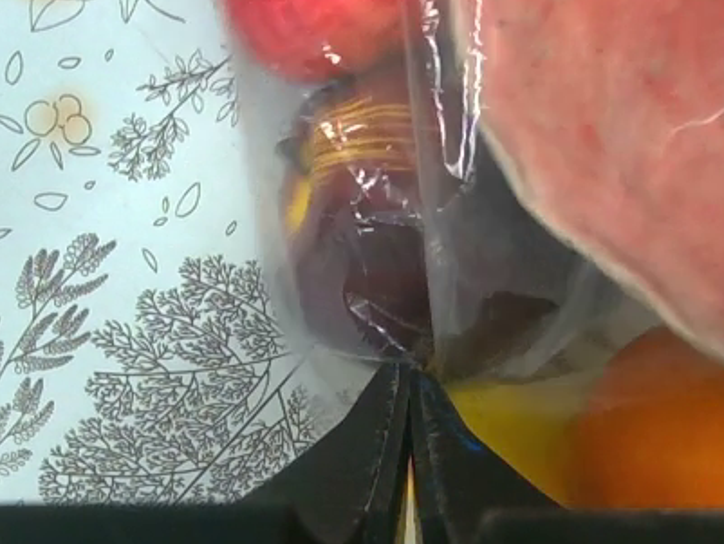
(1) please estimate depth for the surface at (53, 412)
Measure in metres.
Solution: Approx. 0.221 m.
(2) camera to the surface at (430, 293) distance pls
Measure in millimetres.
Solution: Approx. 129 mm.
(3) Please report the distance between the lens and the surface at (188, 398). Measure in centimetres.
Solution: Approx. 21.9 cm.
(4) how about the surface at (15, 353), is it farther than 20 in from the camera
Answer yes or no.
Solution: No.
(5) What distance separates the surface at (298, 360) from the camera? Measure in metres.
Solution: Approx. 0.216 m.
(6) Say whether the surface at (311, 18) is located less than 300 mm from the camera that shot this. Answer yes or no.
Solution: Yes.
